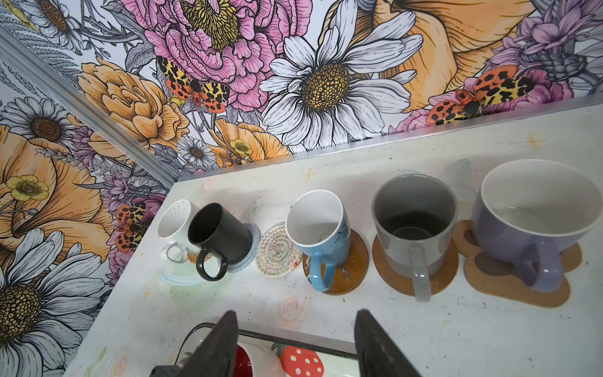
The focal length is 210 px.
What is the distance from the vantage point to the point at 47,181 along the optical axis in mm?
508

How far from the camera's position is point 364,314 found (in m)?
0.088

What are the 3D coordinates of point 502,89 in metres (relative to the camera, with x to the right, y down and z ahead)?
(0.349, -0.161, 0.392)

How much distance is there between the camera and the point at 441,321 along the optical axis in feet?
0.855

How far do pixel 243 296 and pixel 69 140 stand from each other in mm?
619

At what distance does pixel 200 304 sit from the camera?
412 millimetres

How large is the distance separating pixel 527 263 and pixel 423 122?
0.313m

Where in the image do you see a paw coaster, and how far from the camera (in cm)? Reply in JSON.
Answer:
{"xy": [511, 288], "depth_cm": 25.1}

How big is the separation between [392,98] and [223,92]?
0.362 meters

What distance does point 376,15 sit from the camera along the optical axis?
0.340m

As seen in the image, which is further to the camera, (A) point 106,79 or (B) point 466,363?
(A) point 106,79

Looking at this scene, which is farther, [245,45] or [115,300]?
[115,300]

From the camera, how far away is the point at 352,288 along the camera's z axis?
0.315 meters

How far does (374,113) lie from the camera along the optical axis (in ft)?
1.524

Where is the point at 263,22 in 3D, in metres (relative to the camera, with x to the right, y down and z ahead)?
(-0.064, -0.261, 0.373)

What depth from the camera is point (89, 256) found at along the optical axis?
55.9 cm

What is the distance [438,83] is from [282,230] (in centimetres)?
38.6

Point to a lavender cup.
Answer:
(537, 213)

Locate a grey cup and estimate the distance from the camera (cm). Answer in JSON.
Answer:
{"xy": [413, 216], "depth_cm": 30.1}

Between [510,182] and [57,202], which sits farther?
[57,202]
